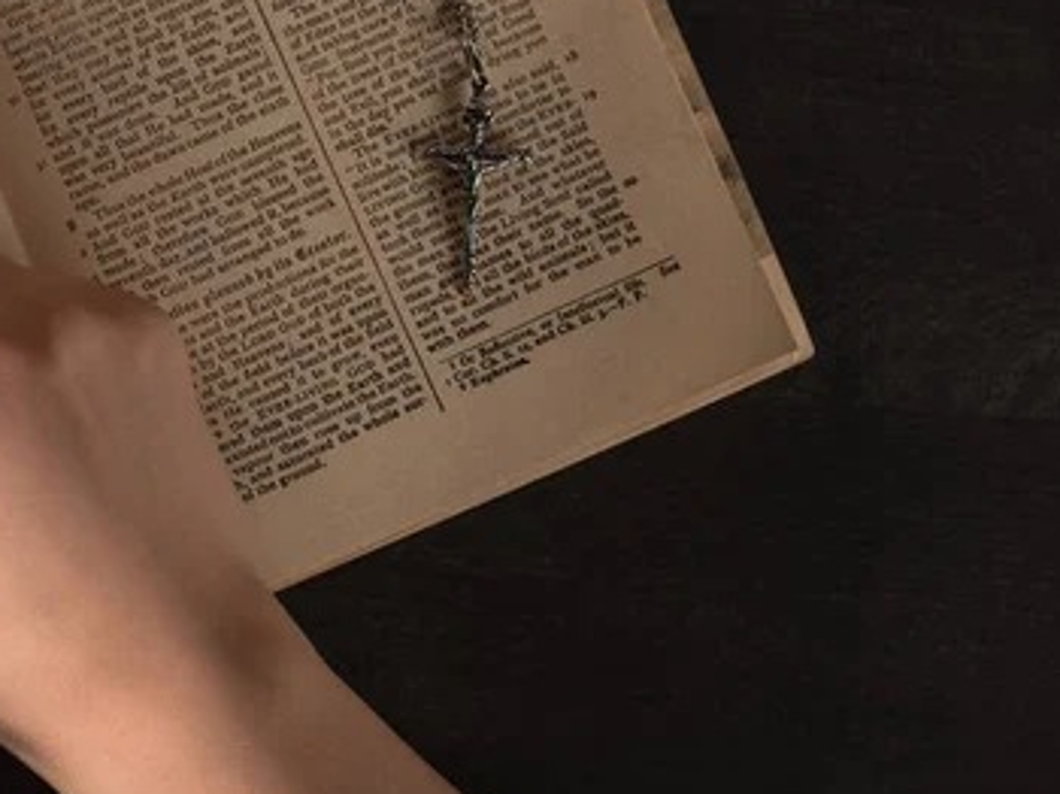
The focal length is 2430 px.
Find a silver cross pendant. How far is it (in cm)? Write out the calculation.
Position in the image: (473, 168)
Endpoints: (467, 289), (480, 83)
Apparent size = sqrt((480 - 467)^2 + (289 - 83)^2) = 206 px
Physical size ≈ 4.5 cm
Distance = focal length * physical size / apparent size = 2430 * 4.5 / 206 = 53.1 cm
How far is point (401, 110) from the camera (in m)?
0.539
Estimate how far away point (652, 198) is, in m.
0.539
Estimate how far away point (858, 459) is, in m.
0.547
